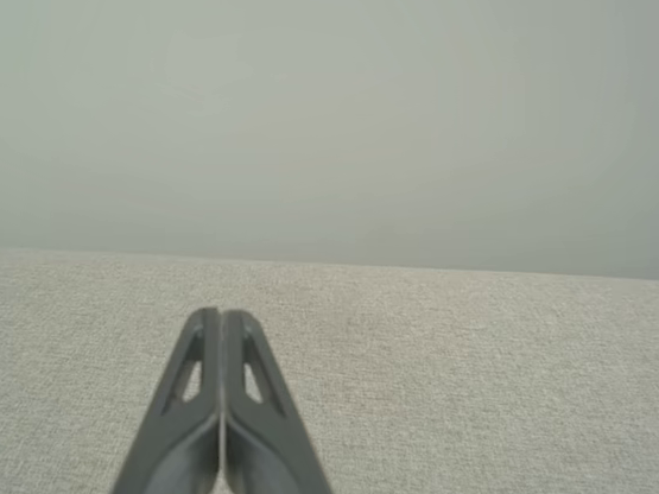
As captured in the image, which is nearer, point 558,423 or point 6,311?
point 558,423

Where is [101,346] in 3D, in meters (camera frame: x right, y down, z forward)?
(-0.135, 0.059, 0.327)

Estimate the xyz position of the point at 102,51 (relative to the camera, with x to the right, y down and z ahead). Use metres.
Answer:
(-0.235, -0.206, 0.583)

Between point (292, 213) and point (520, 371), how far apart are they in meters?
0.362

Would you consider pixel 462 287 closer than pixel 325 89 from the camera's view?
Yes

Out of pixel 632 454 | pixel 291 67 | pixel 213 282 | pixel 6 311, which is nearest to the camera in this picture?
pixel 632 454

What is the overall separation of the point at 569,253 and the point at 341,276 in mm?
331

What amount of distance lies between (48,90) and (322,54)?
0.987ft

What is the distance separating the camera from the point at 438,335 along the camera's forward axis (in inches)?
14.78

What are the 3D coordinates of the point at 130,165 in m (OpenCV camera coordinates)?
(-0.226, -0.094, 0.642)

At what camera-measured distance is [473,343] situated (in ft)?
1.220

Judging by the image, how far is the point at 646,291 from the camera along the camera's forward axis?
47.2 cm

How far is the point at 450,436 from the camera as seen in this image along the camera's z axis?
29.5 cm

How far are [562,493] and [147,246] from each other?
53.6cm

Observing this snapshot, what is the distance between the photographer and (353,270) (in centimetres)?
46.0

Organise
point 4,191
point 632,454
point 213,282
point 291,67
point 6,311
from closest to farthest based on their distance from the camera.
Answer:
point 632,454
point 6,311
point 213,282
point 291,67
point 4,191

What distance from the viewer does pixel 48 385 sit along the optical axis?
0.291 m

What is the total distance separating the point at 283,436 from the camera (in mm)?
76

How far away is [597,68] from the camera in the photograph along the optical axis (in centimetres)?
58.8

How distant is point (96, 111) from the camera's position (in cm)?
61.3

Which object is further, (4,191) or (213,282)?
(4,191)

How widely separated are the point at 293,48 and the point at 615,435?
429 millimetres

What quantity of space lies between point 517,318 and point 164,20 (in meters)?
0.425
